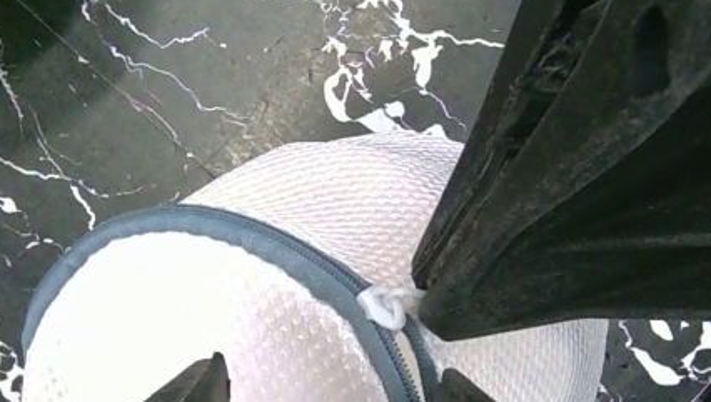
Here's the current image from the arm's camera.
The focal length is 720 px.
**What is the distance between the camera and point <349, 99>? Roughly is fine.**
Roughly 31 centimeters from the viewpoint.

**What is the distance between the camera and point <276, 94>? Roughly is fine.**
Roughly 31 centimeters from the viewpoint.

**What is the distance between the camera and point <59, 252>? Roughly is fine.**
Roughly 30 centimeters from the viewpoint.

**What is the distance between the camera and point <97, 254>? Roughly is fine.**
Roughly 18 centimeters from the viewpoint.

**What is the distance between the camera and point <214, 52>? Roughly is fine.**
Roughly 31 centimeters from the viewpoint.

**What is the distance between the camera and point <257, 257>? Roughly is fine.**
Roughly 15 centimeters from the viewpoint.

